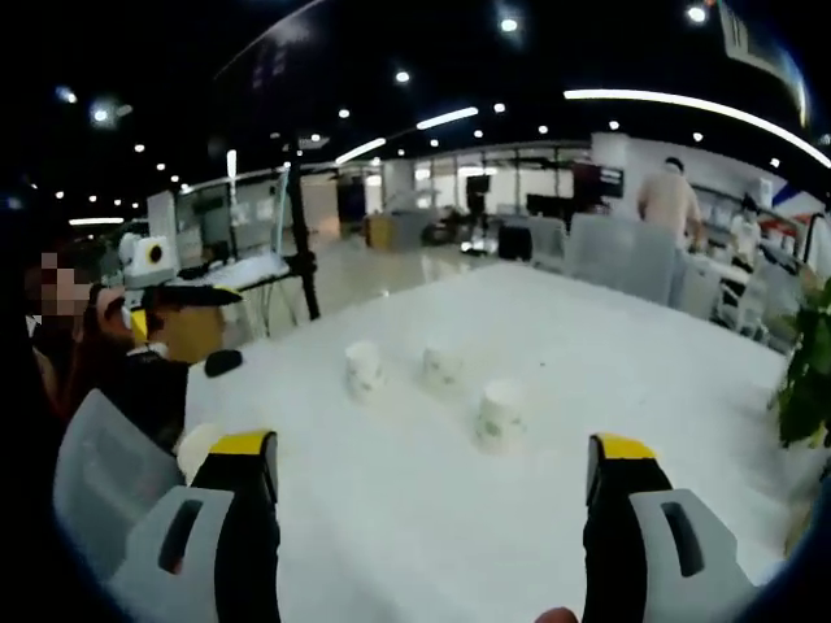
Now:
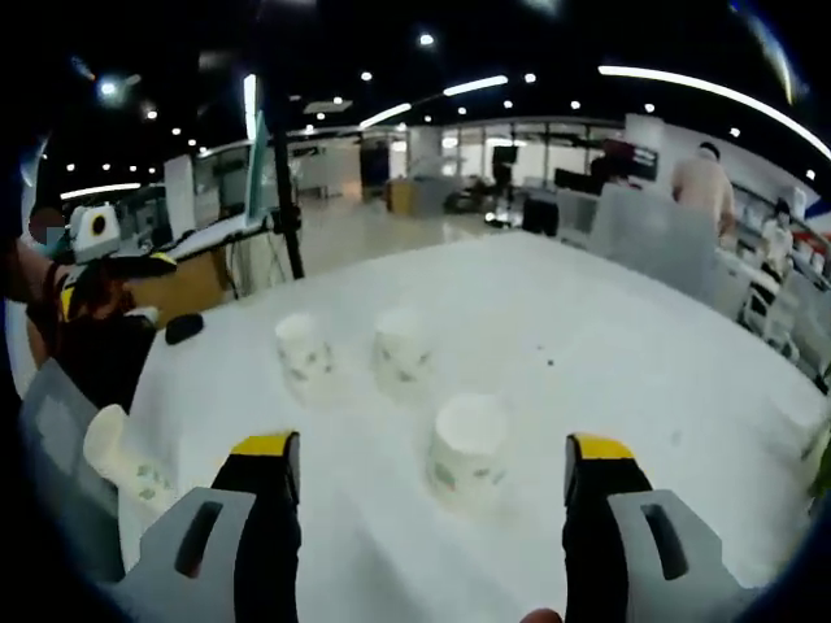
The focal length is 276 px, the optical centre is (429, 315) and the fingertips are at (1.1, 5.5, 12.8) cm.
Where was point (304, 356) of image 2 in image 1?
[373, 371]
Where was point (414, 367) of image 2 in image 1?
[456, 373]
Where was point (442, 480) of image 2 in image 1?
[492, 434]
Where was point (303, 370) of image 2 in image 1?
[370, 383]
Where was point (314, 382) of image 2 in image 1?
[377, 391]
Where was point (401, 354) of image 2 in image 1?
[446, 364]
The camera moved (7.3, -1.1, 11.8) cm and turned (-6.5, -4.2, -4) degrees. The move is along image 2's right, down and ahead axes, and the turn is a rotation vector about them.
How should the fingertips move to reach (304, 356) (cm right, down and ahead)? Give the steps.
In image 1: (373, 371)
Lens distortion: too large to triangulate
Depth ~ 25.5 cm
Right of the camera ~ -12.6 cm
Down from the camera ~ 4.1 cm
Offset = (right, down, depth) - fingertips = (-12.6, 4.1, 25.5) - (1.1, 5.5, 12.8) = (-13.7, -1.4, 12.7) cm
Is that point where the fingertips would close? no
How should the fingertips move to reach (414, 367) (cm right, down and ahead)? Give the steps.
In image 1: (456, 373)
Lens distortion: small
Without the rotation = (456, 373) rotated by (6.5, 4.2, 4) degrees = (473, 344)
Shift in x = 473 - 414 = 59 px
Pixels from centre = 473 - 429 = 44 px
Depth = (focal length * move right - pixels from centre * move ahead) / shift = (276 * 7.3 - 44 * 11.8) / 59 = (2014.8 - 519.2) / 59 = 1495.6 / 59 = 25.3 cm
Right of the camera = (x - centre x) * depth / focal length = (414 - 429) * 25.3 / 276 = -1.4 cm
Down from the camera = (y - centre y) * depth / focal length = (367 - 315) * 25.3 / 276 = 4.8 cm
Offset = (right, down, depth) - fingertips = (-1.4, 4.8, 25.3) - (1.1, 5.5, 12.8) = (-2.5, -0.7, 12.5) cm
Is that point where the fingertips would close? no
